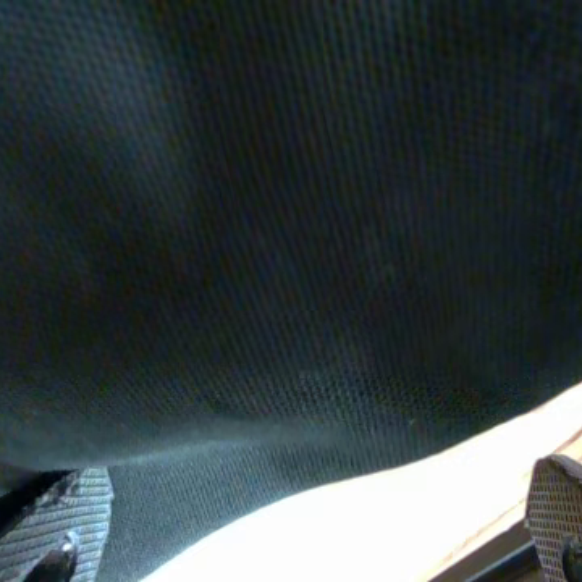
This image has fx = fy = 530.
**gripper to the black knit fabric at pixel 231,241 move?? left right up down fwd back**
10 millimetres to the left; 49 millimetres up; 10 millimetres back

